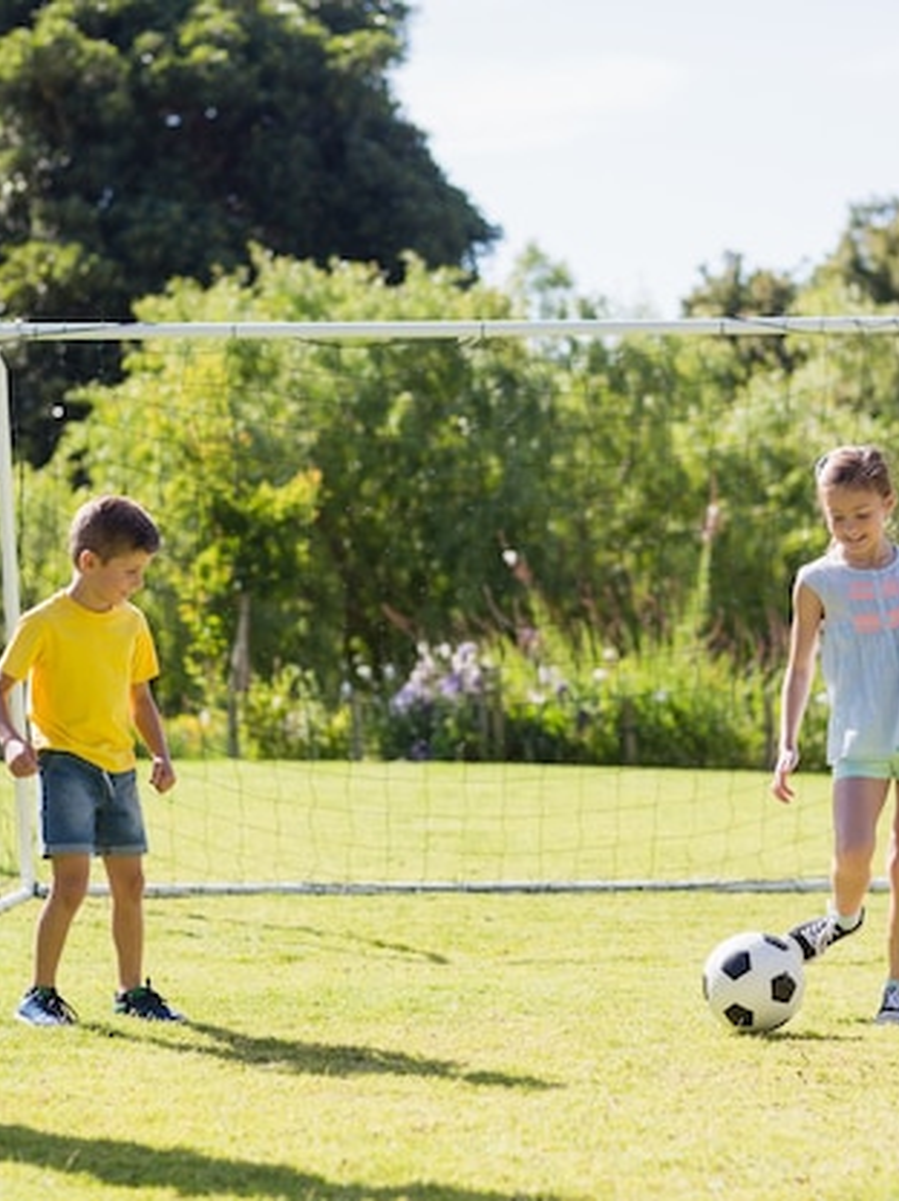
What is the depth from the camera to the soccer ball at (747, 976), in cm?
591.4
